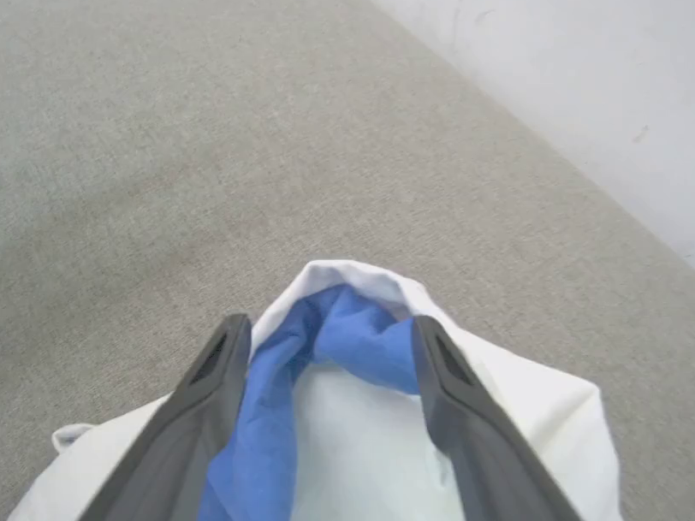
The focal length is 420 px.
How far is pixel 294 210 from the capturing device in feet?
0.888

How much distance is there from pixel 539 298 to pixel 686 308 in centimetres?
12.2

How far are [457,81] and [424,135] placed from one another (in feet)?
0.371

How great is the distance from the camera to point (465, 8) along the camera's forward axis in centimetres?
52.6

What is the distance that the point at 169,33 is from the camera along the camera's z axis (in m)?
0.357

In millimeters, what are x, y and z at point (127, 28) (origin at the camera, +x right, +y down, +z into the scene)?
(-185, -195, 349)

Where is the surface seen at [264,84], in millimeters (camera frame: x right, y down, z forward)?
(-67, -142, 342)

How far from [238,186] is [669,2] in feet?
1.318

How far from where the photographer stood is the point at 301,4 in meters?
0.439

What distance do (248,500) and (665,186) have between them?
0.492 meters

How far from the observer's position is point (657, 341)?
0.271 m

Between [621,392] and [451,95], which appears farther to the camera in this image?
[451,95]

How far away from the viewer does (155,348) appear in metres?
0.213

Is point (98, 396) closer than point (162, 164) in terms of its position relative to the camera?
Yes

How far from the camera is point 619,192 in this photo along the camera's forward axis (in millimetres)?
473

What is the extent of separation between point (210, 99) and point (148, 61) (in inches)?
2.62

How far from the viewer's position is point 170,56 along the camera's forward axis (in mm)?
340

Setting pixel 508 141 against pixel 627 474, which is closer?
pixel 627 474

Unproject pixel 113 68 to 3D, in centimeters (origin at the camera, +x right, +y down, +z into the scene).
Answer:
(-18.0, -14.8, 31.9)

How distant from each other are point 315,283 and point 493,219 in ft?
0.618

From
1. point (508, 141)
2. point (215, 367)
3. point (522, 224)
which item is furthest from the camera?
point (508, 141)

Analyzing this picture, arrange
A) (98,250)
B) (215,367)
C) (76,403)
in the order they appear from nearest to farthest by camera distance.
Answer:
(215,367), (76,403), (98,250)

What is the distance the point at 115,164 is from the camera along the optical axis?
271mm
